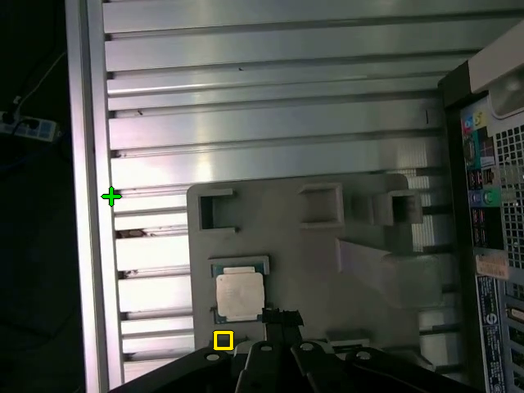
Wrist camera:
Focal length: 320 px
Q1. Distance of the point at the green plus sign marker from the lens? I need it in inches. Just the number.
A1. 12.5

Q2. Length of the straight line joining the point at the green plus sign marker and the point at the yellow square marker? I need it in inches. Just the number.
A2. 7.0

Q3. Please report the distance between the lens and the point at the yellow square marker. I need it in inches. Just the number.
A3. 11.9

